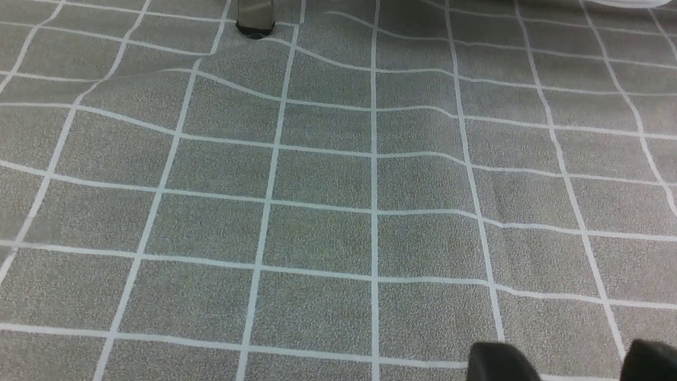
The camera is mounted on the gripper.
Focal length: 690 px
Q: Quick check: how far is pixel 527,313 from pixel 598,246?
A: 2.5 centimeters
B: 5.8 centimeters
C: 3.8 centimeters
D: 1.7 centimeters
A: B: 5.8 centimeters
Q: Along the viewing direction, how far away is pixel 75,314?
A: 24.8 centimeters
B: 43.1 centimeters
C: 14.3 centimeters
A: A: 24.8 centimeters
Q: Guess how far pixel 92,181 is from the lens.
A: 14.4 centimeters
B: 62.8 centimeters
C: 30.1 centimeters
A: C: 30.1 centimeters
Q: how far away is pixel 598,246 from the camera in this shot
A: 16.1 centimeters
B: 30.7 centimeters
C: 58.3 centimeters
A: B: 30.7 centimeters
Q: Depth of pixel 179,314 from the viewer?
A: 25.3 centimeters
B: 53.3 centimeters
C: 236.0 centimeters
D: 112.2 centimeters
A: A: 25.3 centimeters
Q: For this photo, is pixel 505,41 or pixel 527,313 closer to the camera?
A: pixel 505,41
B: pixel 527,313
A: B: pixel 527,313
